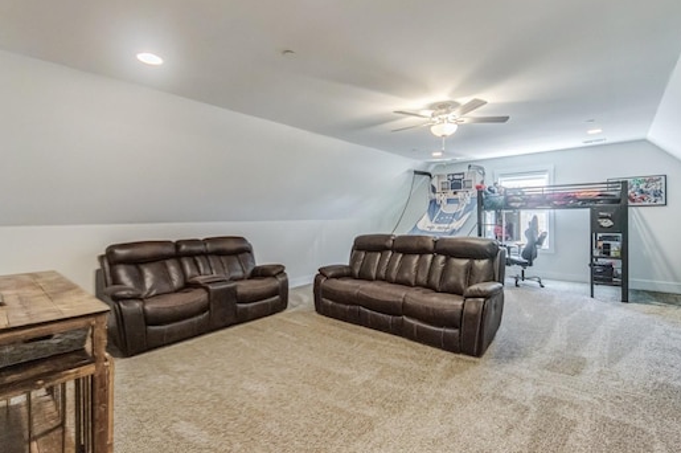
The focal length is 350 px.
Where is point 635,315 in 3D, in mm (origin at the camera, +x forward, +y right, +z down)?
(4394, 3759, 1131)

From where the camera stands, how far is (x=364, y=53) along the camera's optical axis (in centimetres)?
254

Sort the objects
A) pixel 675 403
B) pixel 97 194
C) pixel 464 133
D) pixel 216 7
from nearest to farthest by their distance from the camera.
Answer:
pixel 216 7, pixel 675 403, pixel 97 194, pixel 464 133

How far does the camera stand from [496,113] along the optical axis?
4036mm

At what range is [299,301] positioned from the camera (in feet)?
17.8

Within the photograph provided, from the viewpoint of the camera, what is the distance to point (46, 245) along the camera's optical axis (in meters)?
3.95

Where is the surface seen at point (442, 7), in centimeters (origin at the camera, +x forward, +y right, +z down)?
(196, 59, -126)

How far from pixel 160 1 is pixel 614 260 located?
21.2 ft

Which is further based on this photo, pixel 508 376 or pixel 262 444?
pixel 508 376

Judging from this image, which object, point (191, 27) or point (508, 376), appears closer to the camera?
point (191, 27)

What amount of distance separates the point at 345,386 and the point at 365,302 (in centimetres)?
141

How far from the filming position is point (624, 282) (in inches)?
199

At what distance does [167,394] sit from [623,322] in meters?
4.93

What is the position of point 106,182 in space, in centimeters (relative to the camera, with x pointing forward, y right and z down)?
(385, -254, -49)

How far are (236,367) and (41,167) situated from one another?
8.61 ft

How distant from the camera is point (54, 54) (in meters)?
2.58

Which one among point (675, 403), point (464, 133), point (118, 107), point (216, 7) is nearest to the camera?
point (216, 7)

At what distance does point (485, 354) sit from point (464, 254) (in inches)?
45.4

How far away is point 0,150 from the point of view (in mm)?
3060

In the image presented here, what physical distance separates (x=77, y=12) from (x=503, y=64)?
9.57 feet

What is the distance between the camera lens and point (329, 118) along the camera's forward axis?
13.5ft

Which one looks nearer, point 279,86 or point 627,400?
point 627,400

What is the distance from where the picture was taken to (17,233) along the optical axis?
3.77m
